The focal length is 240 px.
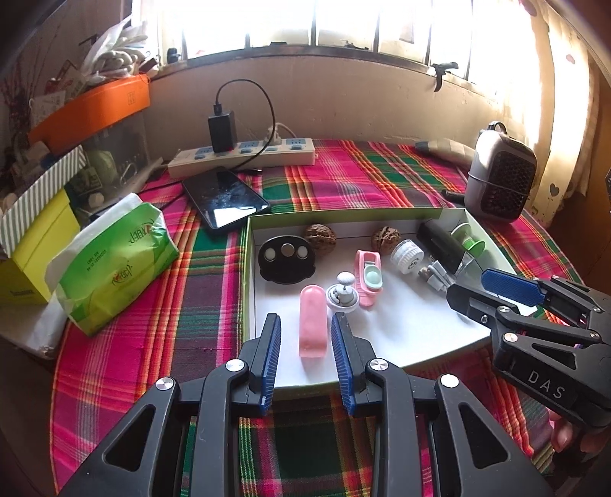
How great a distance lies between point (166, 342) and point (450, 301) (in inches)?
8.37

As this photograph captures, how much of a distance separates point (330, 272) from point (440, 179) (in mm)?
321

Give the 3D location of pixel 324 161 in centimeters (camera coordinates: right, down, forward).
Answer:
(3.3, -16.8, 37.7)

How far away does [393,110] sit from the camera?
44.8 centimetres

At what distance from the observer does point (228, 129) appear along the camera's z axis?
0.32m

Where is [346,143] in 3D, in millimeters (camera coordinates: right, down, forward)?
(88, -245, 448)

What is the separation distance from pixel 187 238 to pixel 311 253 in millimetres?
141

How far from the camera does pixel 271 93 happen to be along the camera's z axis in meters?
0.40

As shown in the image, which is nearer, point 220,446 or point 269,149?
point 220,446

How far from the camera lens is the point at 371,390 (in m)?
0.07

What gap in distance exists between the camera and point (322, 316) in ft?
0.48

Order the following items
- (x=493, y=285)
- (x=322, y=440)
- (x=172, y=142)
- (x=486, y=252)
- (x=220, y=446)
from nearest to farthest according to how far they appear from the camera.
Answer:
(x=220, y=446)
(x=322, y=440)
(x=493, y=285)
(x=486, y=252)
(x=172, y=142)

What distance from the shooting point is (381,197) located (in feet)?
0.97

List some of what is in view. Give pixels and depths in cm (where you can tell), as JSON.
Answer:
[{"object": "pink clip", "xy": [367, 275], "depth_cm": 17.3}, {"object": "green tissue pack", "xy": [115, 264], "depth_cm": 16.0}, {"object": "pink case", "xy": [312, 306], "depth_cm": 15.1}, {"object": "power strip", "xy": [244, 155], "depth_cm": 34.0}, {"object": "plaid cloth", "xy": [153, 344], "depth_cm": 15.1}, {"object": "yellow box", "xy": [34, 245]}]

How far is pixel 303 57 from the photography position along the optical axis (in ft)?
1.16

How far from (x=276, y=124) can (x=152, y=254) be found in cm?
33.7

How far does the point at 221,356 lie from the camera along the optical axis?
0.15 m

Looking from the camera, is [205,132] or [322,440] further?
[205,132]
